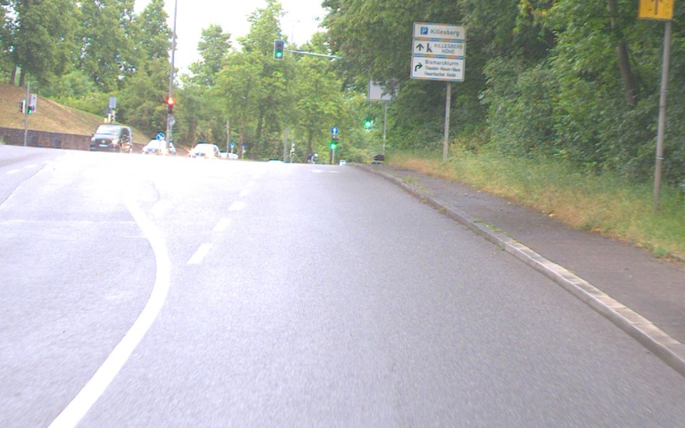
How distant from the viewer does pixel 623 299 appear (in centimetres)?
1714

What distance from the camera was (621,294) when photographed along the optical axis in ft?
57.8

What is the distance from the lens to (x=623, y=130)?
39476 millimetres

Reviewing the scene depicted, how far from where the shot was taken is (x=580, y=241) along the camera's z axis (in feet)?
81.2

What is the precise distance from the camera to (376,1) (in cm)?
6371

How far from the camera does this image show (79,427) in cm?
1075

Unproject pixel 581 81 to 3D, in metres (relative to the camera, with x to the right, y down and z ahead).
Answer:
(4.29, -2.36, 39.79)

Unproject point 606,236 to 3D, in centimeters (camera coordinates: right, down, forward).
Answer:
(304, 26, 2566)

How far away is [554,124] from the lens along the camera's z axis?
46.6 metres

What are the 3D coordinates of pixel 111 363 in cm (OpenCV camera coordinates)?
(-137, 88, 1331)

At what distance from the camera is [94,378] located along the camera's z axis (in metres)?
12.7

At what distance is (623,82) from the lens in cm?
3943
